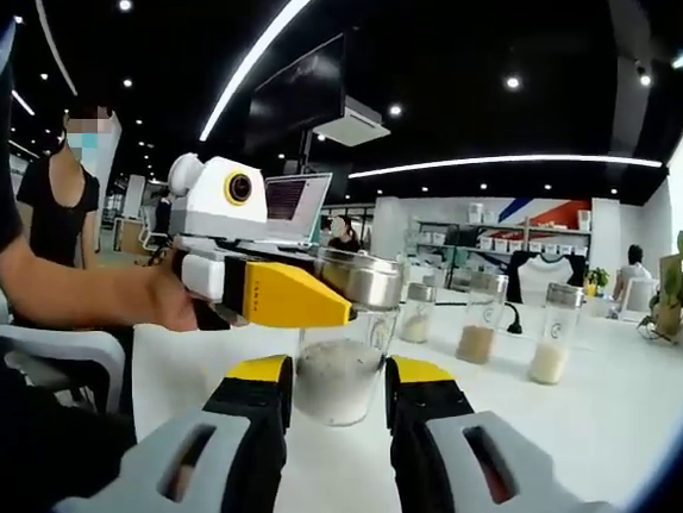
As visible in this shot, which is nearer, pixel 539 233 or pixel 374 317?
pixel 374 317

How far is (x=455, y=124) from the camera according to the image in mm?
3090

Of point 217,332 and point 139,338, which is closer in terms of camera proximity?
point 139,338

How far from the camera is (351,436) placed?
14.1 centimetres

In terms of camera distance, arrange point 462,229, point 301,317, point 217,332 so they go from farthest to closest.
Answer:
1. point 462,229
2. point 217,332
3. point 301,317

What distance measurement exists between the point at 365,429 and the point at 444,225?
5608 millimetres

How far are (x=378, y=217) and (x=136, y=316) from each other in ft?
19.184

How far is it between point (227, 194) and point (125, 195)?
724.8cm

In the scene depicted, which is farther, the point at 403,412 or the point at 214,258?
the point at 214,258

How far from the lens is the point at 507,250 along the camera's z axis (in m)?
4.181

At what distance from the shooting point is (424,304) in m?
0.347

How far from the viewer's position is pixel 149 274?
0.164 m

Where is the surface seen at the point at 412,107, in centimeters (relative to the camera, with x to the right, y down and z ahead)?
(99.3, -205.2, 295.8)

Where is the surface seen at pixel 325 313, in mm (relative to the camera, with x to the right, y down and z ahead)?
(-6, 21, 90)

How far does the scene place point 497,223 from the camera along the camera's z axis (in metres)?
4.376

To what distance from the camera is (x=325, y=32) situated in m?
1.795

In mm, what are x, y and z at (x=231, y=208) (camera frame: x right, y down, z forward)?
(-81, -35, 171)

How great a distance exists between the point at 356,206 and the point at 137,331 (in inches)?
224.42

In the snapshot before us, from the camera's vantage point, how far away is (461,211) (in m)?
5.087

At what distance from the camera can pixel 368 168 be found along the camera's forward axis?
487.3 centimetres

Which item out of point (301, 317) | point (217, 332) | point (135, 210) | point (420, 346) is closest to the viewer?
point (301, 317)

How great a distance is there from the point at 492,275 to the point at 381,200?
18.945 ft

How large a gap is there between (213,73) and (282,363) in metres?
3.747
